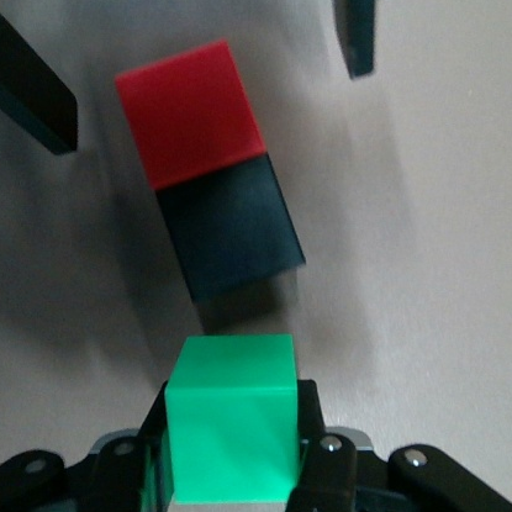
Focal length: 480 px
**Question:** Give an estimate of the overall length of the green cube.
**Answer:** roughly 1.8 inches

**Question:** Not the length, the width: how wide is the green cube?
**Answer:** roughly 1.2 inches

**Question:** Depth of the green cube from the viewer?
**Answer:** roughly 4.7 inches

